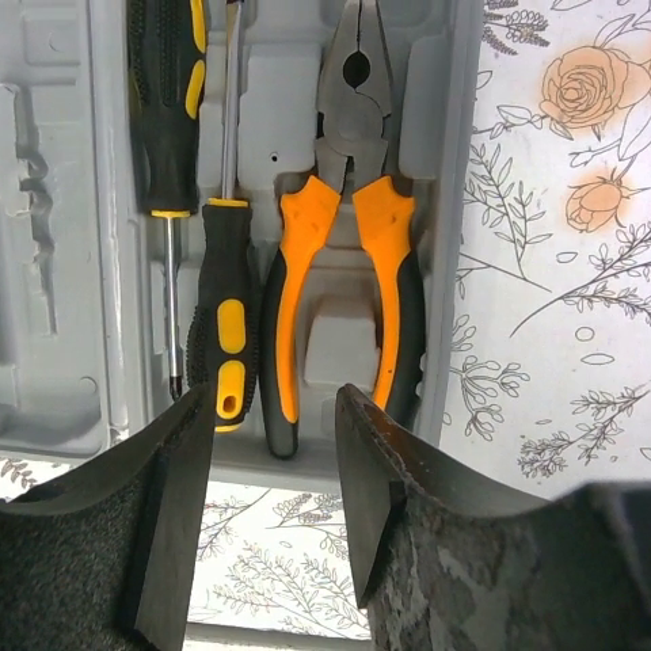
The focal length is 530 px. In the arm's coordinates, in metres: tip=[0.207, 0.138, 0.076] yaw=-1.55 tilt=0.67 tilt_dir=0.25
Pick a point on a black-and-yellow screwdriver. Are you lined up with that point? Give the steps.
Black-and-yellow screwdriver: at (167, 40)
Spot straight below the gripper: (299, 352)
Error right in the image ~ -0.042 m
Error up in the image ~ 0.106 m
Image right, in the arm's axes = (cos(yaw), sin(yaw)) = (cos(-1.55), sin(-1.55)) = (0.021, -1.000)
Image up, in the arm's axes = (-sin(yaw), cos(yaw)) = (1.000, 0.021)
Move = error right * image right + error up * image up = -0.042 * (0.021, -1.000) + 0.106 * (1.000, 0.021) = (0.105, 0.044) m
Goal = tip + move = (0.207, 0.138) + (0.105, 0.044) = (0.312, 0.182) m
Distance to move = sqrt(0.105**2 + 0.044**2) = 0.114 m
Lined up (within 0.02 m)? 0.114 >= 0.02, so no
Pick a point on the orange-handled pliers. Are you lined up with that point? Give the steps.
Orange-handled pliers: at (354, 105)
Spot straight below the gripper: (299, 352)
Error right in the image ~ 0.018 m
Error up in the image ~ 0.085 m
Image right, in the arm's axes = (cos(yaw), sin(yaw)) = (cos(-1.55), sin(-1.55)) = (0.021, -1.000)
Image up, in the arm's axes = (-sin(yaw), cos(yaw)) = (1.000, 0.021)
Move = error right * image right + error up * image up = 0.018 * (0.021, -1.000) + 0.085 * (1.000, 0.021) = (0.085, -0.016) m
Goal = tip + move = (0.207, 0.138) + (0.085, -0.016) = (0.292, 0.122) m
Distance to move = sqrt(0.085**2 + (-0.016)**2) = 0.086 m
Lined up (within 0.02 m)? 0.086 >= 0.02, so no
